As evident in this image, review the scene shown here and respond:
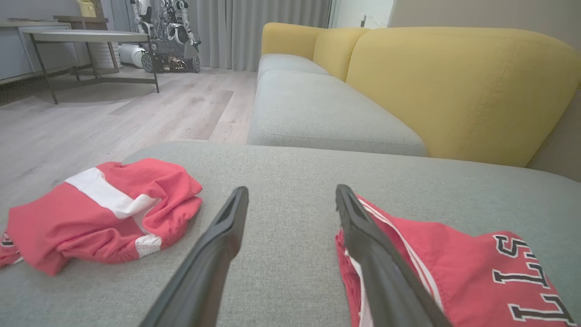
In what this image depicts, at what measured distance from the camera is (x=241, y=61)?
3.48 m

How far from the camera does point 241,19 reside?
3184mm

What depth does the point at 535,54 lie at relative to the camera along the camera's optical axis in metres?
0.51

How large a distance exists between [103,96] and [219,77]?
1400mm

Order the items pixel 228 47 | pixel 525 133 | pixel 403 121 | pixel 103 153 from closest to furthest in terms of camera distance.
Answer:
pixel 525 133 < pixel 403 121 < pixel 103 153 < pixel 228 47

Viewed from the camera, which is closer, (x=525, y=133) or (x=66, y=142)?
(x=525, y=133)

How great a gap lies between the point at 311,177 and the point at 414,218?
0.510ft

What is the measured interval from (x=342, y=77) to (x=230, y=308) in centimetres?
172.3

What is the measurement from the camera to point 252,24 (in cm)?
323.5

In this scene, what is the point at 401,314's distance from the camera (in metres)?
0.05

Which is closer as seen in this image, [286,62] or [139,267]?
[139,267]

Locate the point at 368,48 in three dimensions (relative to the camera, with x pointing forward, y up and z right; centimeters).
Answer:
(124.8, 71.0, 44.3)

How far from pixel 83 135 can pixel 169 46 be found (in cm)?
217.7

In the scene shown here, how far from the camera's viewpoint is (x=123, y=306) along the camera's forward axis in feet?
0.59

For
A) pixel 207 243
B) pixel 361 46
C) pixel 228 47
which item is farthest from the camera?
pixel 228 47

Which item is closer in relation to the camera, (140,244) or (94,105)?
(140,244)

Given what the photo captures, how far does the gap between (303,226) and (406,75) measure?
89.8 cm

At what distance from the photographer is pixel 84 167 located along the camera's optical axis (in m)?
0.93

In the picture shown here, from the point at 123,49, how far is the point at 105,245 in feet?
11.97

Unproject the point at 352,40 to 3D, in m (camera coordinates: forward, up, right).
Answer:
(1.531, 0.932, 0.429)

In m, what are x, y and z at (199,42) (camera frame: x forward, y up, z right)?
(2.930, 1.756, -1.235)

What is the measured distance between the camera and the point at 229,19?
3.17 m

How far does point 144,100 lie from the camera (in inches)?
69.27
